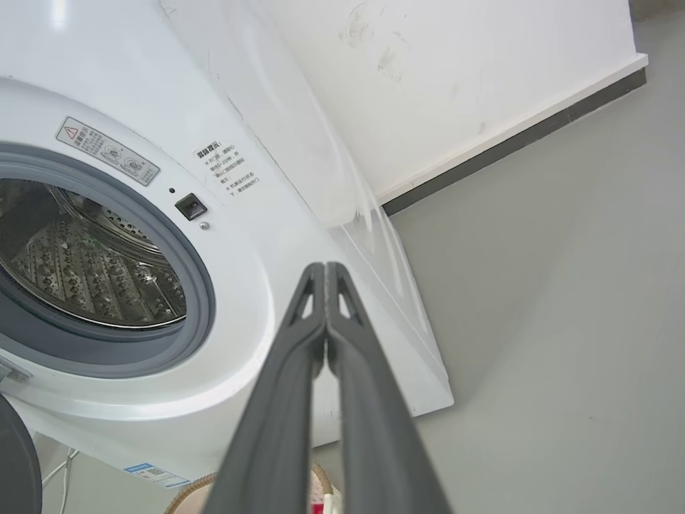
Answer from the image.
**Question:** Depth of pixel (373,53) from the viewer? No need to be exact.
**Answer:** Close to 760 millimeters.

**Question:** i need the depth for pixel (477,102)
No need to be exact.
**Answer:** Close to 833 millimeters.

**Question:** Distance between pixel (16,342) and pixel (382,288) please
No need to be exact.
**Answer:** Approximately 489 millimeters.

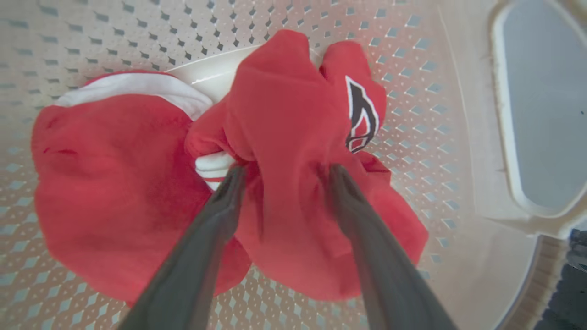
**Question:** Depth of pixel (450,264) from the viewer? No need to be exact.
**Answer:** Close to 157 millimeters.

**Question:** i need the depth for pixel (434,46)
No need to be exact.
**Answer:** Close to 125 millimeters.

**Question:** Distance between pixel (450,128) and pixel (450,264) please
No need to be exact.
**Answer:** Approximately 96 millimeters.

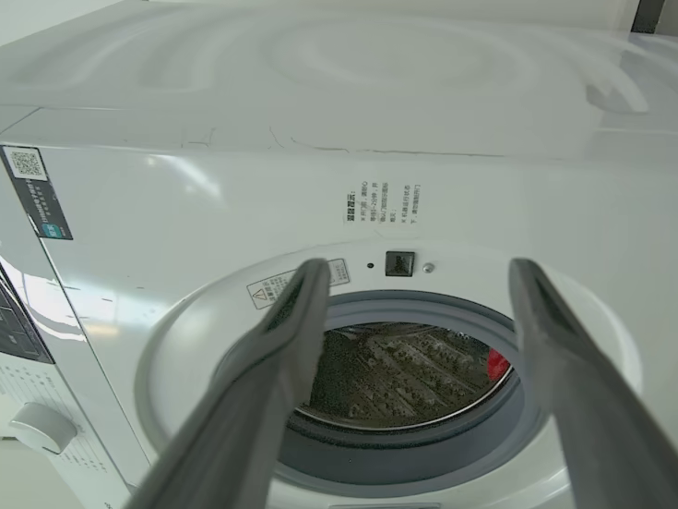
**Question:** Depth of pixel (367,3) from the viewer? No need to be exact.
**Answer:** Close to 739 millimeters.

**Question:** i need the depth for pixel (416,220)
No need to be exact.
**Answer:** Close to 298 millimeters.

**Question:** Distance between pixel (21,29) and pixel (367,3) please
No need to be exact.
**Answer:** Approximately 563 millimeters.

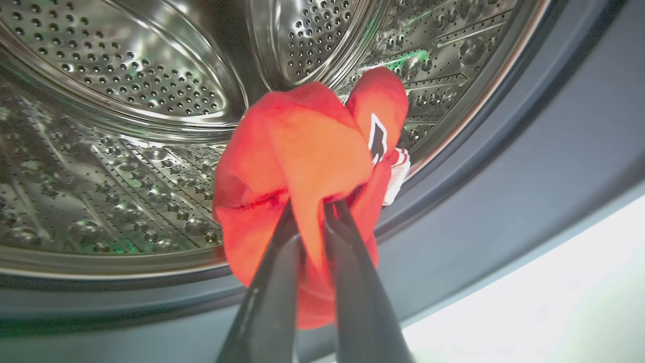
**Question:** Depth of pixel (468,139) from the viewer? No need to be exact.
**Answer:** Close to 185 millimeters.

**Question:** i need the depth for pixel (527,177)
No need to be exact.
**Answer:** Close to 146 millimeters.

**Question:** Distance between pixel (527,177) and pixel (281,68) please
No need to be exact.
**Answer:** Approximately 363 millimeters.

